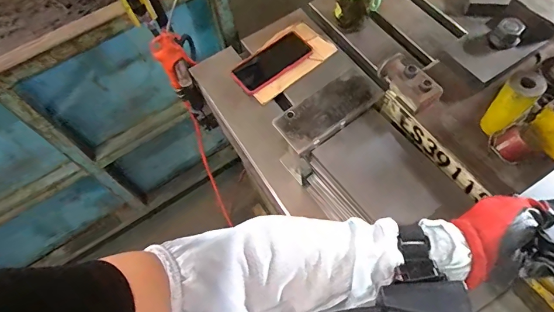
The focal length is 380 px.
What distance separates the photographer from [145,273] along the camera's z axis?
287 mm

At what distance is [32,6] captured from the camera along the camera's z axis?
1.643 metres

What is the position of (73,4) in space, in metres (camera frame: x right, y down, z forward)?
(-0.921, -0.686, 1.720)

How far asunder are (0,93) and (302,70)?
2.261 feet

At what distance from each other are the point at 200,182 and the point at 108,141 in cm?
57.9

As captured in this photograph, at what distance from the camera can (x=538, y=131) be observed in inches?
18.79

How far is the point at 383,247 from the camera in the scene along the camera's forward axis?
1.089 ft

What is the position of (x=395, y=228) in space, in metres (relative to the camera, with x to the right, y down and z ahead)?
(0.111, 0.068, 0.356)

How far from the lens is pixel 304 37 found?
81.2 cm

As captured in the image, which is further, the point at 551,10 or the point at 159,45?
the point at 159,45

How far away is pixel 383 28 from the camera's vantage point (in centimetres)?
79.9

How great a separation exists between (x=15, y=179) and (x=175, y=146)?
0.520 meters

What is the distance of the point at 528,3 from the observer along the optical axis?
0.585 metres

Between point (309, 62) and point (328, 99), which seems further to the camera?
point (309, 62)

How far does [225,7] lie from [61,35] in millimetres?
413

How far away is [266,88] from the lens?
0.755 meters

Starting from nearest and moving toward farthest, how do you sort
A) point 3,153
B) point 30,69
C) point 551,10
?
point 551,10
point 30,69
point 3,153

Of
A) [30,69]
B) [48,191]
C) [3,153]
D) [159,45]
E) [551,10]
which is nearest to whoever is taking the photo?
[551,10]

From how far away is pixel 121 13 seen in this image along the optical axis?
35.26 inches

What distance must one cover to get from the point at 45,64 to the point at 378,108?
767 mm

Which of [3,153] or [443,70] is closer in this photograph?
[443,70]

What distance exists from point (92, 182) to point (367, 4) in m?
1.077

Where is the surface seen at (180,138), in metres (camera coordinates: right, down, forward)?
(-0.363, -0.065, 1.428)
